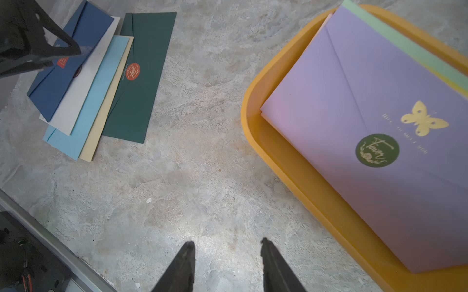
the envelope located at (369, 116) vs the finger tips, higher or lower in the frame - higher
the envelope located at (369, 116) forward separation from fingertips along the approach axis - 8 centimeters
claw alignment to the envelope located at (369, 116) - 12 centimeters to the right; 5 centimeters up
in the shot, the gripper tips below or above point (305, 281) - above
